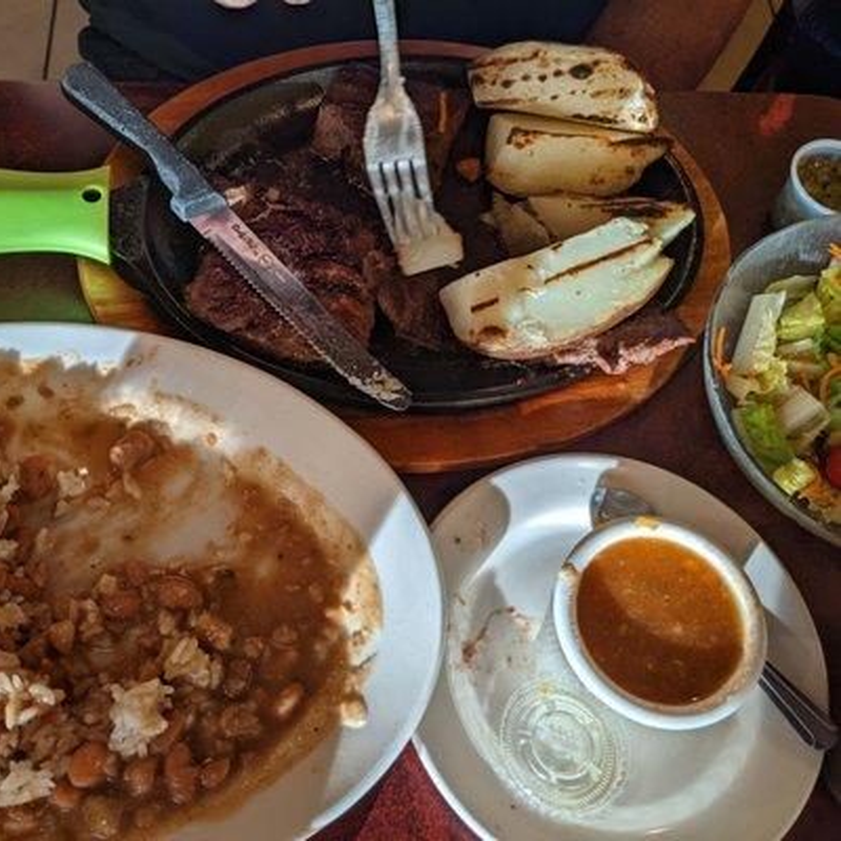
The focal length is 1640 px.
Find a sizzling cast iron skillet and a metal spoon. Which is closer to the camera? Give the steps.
Sizzling cast iron skillet: pixel (461, 202), depth ≈ 76.5 cm
Metal spoon: pixel (770, 678), depth ≈ 63.0 cm
Depths: 63.0 < 76.5
Closer: metal spoon
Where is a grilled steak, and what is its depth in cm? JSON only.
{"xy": [326, 228], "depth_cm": 72.9}
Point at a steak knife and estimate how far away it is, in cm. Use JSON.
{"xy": [234, 238], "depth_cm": 71.3}
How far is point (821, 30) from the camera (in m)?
0.88
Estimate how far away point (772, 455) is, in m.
0.69
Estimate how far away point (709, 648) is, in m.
0.63
